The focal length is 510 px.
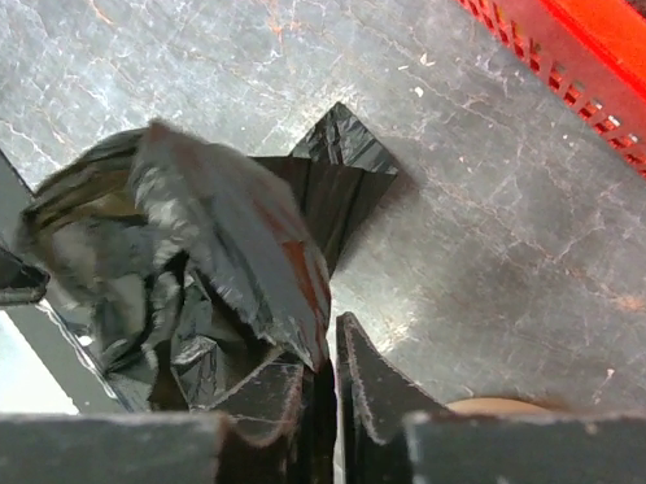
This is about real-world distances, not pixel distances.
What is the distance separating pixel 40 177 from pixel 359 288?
1.151ft

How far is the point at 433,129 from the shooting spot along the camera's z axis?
16.16 inches

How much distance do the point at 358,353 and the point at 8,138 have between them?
21.93 inches

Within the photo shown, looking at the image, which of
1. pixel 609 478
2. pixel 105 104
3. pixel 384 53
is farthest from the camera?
pixel 105 104

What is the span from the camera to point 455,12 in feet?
1.310

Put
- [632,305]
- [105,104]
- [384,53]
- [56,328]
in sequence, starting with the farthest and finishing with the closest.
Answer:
[56,328] → [105,104] → [384,53] → [632,305]

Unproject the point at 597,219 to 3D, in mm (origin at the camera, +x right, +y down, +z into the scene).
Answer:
(208, -17, 380)

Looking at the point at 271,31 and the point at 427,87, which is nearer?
the point at 427,87

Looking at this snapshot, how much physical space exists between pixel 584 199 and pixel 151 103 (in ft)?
1.267

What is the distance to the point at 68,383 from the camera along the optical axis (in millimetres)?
534

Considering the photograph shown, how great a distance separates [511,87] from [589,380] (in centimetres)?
23.7

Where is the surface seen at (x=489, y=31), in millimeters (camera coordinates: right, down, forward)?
(128, -162, 393)

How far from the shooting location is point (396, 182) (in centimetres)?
42.2

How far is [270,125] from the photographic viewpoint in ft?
1.478

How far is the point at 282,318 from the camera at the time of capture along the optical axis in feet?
0.390

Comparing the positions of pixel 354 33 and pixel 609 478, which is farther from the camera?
pixel 354 33

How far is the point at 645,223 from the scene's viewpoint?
371 mm

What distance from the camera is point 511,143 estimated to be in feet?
1.293

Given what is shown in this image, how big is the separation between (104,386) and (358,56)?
406mm

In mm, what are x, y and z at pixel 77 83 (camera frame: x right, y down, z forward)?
(-241, -155, 506)

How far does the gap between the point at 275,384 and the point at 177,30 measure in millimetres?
448

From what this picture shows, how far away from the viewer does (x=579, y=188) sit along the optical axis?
0.382 metres

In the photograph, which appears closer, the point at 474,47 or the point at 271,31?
the point at 474,47
